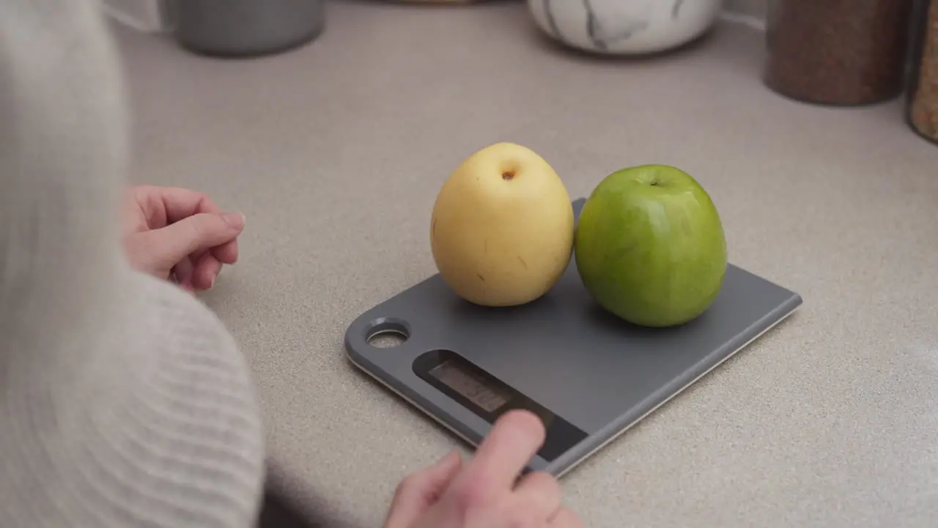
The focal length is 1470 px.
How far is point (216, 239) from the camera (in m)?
0.82
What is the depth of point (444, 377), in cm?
74.7
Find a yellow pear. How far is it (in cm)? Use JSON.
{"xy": [503, 227], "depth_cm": 74.8}
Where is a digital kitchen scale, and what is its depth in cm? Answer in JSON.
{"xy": [552, 357], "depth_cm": 75.5}
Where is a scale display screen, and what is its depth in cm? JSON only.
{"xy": [492, 397], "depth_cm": 73.2}
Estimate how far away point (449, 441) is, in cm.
72.1
